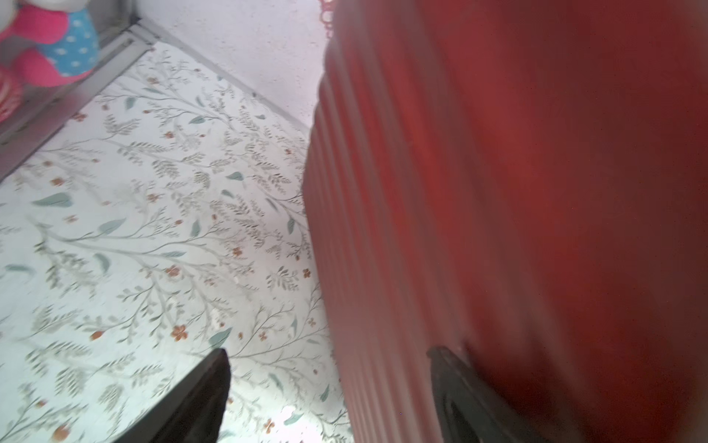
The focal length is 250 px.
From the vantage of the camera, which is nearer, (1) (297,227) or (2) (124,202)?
(2) (124,202)

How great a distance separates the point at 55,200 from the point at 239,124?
0.955 ft

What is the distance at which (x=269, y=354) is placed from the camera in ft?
1.184

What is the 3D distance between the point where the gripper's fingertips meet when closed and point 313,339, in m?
0.339

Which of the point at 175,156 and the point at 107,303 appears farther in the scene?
the point at 175,156

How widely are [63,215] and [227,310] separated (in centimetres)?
22.0

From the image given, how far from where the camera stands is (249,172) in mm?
463

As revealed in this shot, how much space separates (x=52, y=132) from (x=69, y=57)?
93mm

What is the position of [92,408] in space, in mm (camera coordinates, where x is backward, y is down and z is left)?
(-251, 181, 248)

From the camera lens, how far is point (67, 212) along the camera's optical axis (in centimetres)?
29.9

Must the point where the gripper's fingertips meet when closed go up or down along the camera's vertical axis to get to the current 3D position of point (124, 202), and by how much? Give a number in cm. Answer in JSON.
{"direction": "up", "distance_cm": 7.3}

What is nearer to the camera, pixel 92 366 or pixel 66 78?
pixel 92 366

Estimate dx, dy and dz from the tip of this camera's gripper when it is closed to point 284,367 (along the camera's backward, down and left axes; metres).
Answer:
(-0.269, 0.152, 0.078)

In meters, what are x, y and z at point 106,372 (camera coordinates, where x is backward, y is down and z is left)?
(-0.266, 0.155, 0.248)

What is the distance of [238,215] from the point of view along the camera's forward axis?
41.7cm

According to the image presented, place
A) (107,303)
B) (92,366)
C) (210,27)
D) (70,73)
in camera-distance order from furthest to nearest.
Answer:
(210,27), (70,73), (107,303), (92,366)

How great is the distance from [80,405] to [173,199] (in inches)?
9.41

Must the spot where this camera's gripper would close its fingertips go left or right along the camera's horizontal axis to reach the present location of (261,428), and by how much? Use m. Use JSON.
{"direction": "left", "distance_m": 0.098}

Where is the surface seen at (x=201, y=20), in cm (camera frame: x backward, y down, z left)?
(-47.3, -35.6, 25.8)

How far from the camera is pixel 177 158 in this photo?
399 mm

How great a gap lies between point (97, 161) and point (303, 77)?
1.291 ft

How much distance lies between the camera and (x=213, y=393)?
8.6cm

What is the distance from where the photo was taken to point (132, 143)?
0.370 m

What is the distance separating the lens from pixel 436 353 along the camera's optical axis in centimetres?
8.5

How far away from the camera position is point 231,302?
35.9 cm

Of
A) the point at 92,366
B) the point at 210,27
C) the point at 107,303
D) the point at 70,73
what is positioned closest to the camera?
the point at 92,366

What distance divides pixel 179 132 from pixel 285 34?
26.7cm
